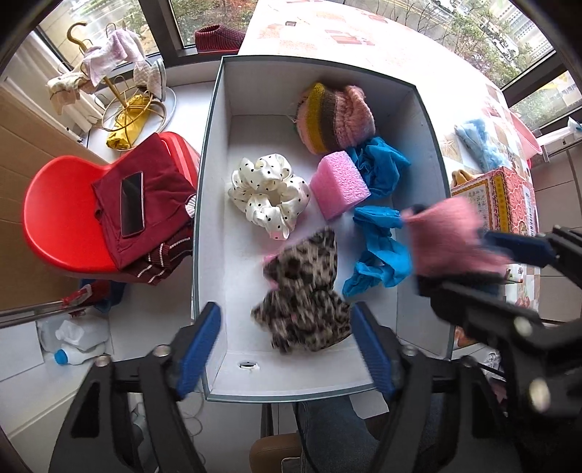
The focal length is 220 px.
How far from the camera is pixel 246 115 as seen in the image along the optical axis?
0.24 meters

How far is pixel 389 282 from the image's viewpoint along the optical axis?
6.71 inches

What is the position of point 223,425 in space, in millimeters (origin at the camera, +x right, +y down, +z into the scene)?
(-266, 759, 712)

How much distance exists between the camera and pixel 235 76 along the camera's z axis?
17.2cm

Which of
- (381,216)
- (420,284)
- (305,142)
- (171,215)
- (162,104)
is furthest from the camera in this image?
(162,104)

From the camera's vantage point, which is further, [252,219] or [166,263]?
[166,263]

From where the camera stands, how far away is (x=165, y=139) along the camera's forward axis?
0.48 m

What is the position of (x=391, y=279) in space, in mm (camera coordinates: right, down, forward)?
(88, 26, 170)

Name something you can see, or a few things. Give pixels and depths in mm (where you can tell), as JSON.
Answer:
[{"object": "red chair", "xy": [69, 218]}, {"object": "leopard scrunchie", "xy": [302, 291]}, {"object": "striped knit hat", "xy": [335, 116], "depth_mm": 190}, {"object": "grey box", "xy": [207, 182], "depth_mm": 153}, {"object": "white dotted scrunchie", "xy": [269, 197], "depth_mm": 203}, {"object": "pink sponge", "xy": [342, 186], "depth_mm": 173}]

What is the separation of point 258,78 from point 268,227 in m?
0.15

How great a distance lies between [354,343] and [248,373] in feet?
0.41

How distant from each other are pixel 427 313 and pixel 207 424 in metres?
1.00

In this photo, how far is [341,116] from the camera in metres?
0.19

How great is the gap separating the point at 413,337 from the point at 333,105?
10.07 inches

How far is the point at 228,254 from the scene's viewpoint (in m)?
0.23

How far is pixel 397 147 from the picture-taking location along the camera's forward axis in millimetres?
225

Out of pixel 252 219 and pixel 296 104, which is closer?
pixel 252 219

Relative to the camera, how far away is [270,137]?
242 millimetres
